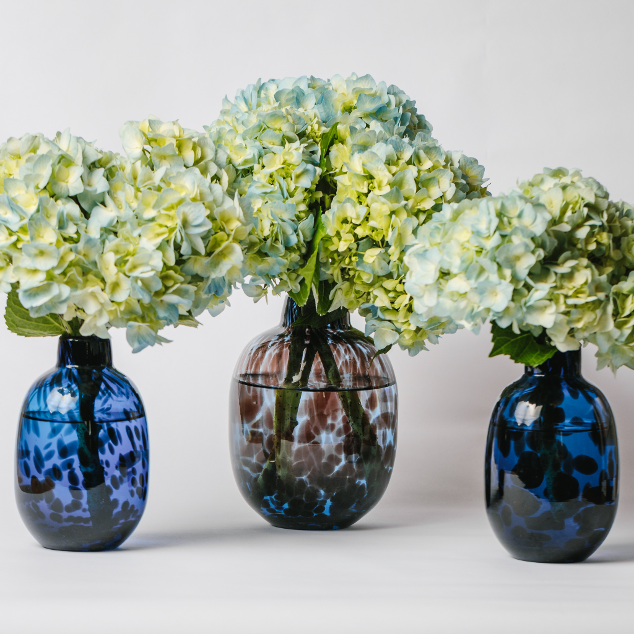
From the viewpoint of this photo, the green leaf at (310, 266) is 4 feet away.
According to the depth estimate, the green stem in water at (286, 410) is 5 feet from the camera.
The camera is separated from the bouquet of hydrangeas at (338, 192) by 4 feet.
